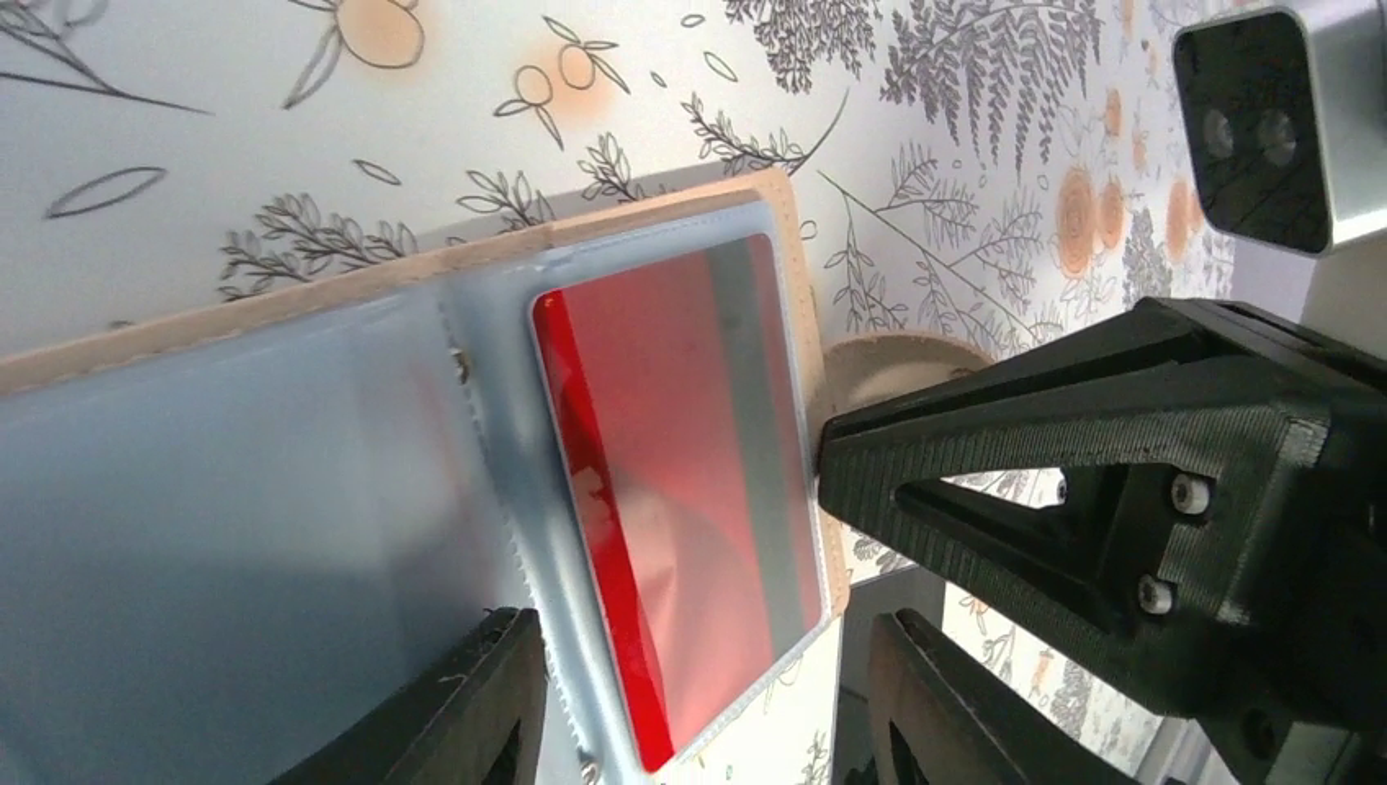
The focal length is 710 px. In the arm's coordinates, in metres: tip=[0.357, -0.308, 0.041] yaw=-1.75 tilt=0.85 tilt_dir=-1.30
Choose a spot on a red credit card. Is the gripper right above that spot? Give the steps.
Red credit card: at (661, 339)
Spot straight below the gripper: (598, 596)
Error right in the picture ≈ 0.014 m
Error up in the picture ≈ 0.040 m
Picture right, in the arm's axes = (cos(yaw), sin(yaw)) = (cos(-1.75), sin(-1.75)) = (-0.178, -0.984)
Picture up, in the arm's axes = (-sin(yaw), cos(yaw)) = (0.984, -0.178)
Move = error right × picture right + error up × picture up = 0.014 × (-0.178, -0.984) + 0.040 × (0.984, -0.178) = (0.037, -0.021) m
New position = tip + move = (0.357, -0.308) + (0.037, -0.021) = (0.394, -0.329) m
Distance to move = √(0.037² + (-0.021)²) = 0.043 m
Lined up (within 0.02 m)? 0.043 ≥ 0.02, so no
